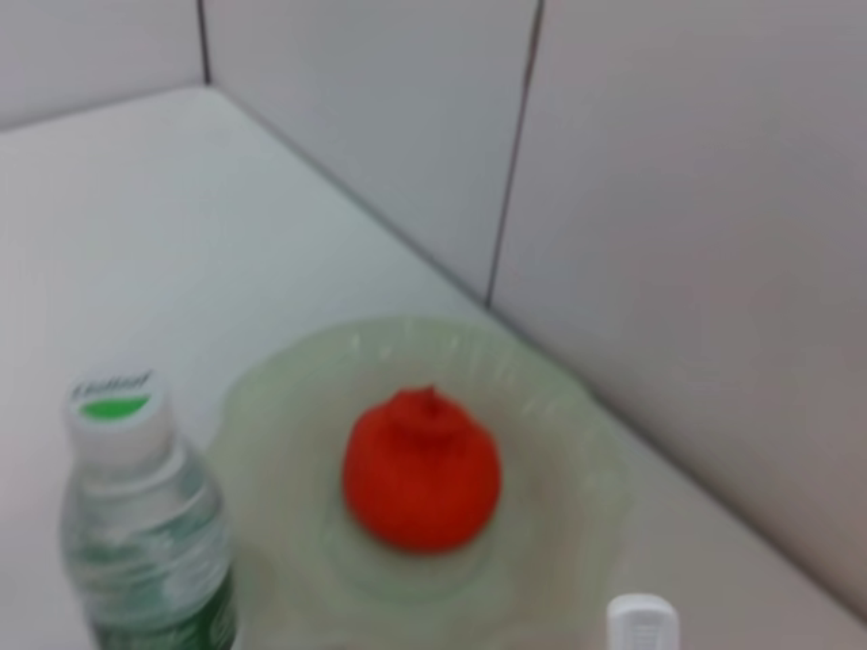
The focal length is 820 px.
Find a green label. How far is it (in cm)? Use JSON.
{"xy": [209, 630], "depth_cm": 32.8}
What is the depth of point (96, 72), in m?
0.735
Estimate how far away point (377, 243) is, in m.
0.636
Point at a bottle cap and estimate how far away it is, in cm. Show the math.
Location: (118, 409)
Opposite edges: (109, 371), (128, 465)
Size in pixels = sqrt((128 - 109)**2 + (465 - 371)**2) = 96 px
Real size ~ 3.2 cm
Depth = focal length * real size / size in pixels = 820 * 3.2 / 96 = 27.3 cm
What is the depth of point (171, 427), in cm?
27.8
